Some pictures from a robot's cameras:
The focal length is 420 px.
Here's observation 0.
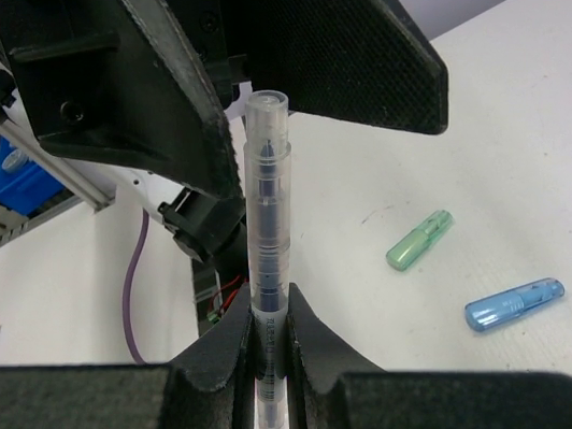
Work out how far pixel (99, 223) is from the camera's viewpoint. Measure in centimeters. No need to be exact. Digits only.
74
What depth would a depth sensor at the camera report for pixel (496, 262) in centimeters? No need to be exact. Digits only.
42
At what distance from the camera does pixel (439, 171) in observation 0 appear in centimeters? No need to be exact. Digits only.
51
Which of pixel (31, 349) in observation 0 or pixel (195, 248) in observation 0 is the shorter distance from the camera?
pixel (195, 248) in observation 0
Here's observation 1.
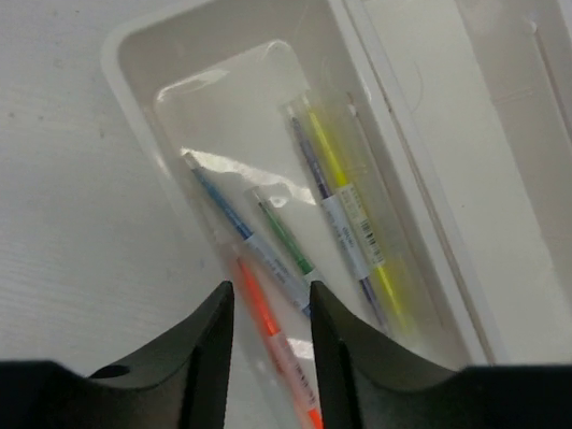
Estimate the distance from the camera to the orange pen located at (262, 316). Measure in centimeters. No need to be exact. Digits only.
22
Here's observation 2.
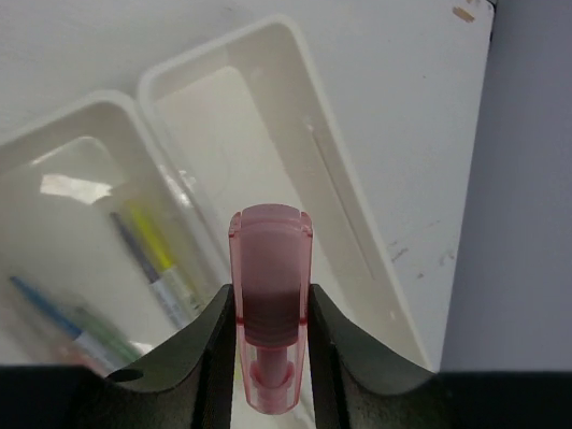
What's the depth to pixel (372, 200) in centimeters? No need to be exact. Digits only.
35
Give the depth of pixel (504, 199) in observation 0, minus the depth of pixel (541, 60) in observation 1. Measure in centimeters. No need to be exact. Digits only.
25
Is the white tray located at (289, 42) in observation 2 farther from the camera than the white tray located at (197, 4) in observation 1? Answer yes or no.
yes
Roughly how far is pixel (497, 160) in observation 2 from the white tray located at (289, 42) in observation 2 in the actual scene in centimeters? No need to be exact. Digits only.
32
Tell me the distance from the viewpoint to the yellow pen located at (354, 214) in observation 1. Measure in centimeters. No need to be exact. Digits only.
23
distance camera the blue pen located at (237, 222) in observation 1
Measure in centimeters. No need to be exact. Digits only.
22
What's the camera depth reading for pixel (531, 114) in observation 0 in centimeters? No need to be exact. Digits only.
50
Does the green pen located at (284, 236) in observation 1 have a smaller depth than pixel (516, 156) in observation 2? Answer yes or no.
yes
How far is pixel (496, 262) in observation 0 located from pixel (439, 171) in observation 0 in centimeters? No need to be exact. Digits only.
14
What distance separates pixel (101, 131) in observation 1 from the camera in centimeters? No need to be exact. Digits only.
22
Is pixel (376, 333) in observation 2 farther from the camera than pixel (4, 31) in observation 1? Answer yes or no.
yes
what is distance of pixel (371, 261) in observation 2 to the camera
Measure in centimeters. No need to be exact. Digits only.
28
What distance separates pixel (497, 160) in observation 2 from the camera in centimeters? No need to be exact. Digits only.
45
